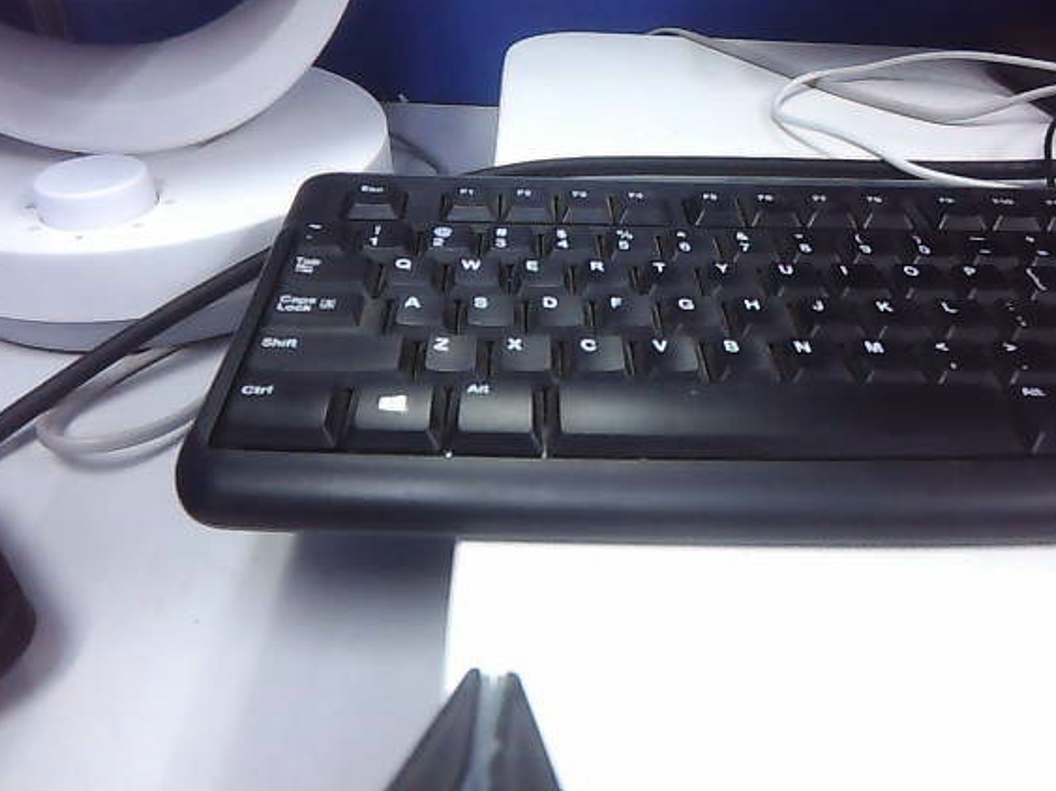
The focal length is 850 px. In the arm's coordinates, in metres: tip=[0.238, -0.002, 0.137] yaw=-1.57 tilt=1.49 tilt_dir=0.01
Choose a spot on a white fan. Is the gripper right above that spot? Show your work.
White fan: at (147, 117)
Going straight down, the gripper lands: below the image
Error right in the image ≈ -0.161 m
Error up in the image ≈ 0.266 m
Image right, in the arm's axes = (cos(yaw), sin(yaw)) = (cos(-1.57), sin(-1.57)) = (0.001, -1.000)
Image up, in the arm's axes = (-sin(yaw), cos(yaw)) = (1.000, 0.001)
Move = error right × image right + error up × image up = -0.161 × (0.001, -1.000) + 0.266 × (1.000, 0.001) = (0.266, 0.161) m
Target = tip + move = (0.238, -0.002) + (0.266, 0.161) = (0.504, 0.159) m
Distance to move = √(0.266² + 0.161²) = 0.311 m
Lined up (within 0.02 m)? 0.311 ≥ 0.02, so no
